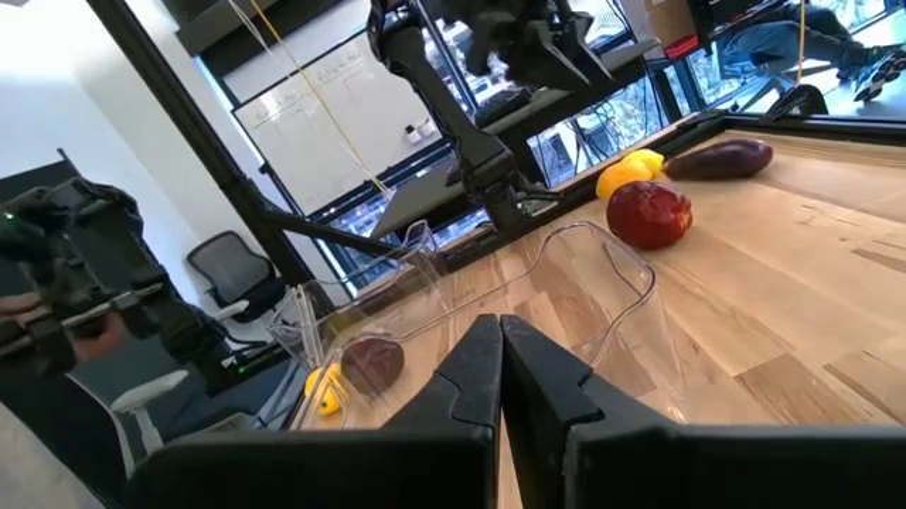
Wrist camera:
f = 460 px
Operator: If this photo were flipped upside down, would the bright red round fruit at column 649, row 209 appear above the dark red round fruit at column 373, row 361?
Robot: no
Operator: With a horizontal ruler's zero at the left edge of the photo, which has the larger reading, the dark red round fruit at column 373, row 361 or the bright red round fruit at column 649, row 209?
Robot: the bright red round fruit
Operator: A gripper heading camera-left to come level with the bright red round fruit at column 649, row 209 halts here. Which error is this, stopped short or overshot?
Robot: overshot
